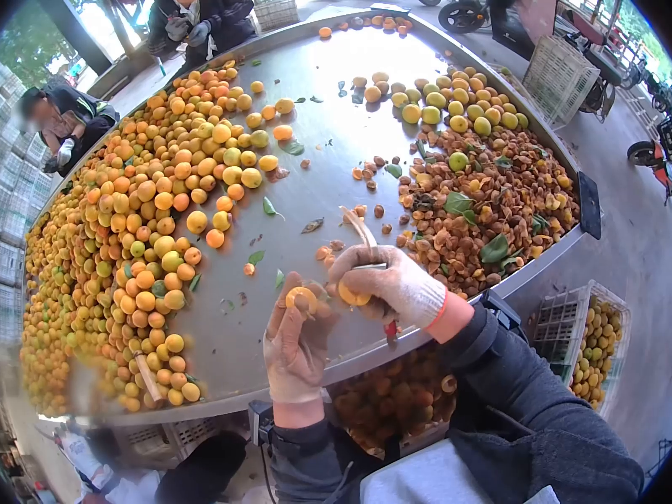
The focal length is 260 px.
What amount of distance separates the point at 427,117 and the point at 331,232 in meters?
0.360

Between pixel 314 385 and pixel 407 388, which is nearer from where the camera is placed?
pixel 314 385

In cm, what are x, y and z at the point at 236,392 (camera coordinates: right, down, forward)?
(-17.9, 25.6, 39.3)

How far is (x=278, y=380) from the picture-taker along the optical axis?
0.264 m

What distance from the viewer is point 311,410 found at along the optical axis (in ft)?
0.878

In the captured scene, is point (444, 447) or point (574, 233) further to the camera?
point (574, 233)

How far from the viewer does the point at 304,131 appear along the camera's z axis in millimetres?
550

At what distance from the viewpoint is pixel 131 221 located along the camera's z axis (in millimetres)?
465

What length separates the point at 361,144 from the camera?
1.713ft

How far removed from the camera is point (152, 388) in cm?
35.3

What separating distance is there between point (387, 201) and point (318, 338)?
0.975 ft

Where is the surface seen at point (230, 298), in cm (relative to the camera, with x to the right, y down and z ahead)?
(-19.7, 8.8, 45.0)

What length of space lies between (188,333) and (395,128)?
63.8cm

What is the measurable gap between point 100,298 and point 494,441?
31.33 inches

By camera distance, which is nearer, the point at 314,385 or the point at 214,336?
the point at 314,385

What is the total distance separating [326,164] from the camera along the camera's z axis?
1.698 feet

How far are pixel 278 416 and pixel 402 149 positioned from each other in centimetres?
53.8

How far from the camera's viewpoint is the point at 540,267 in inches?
14.77

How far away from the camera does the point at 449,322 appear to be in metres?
0.273

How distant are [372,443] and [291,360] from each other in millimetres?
461

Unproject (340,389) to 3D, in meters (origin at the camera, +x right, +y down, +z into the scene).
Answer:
(0.014, 0.342, 0.579)
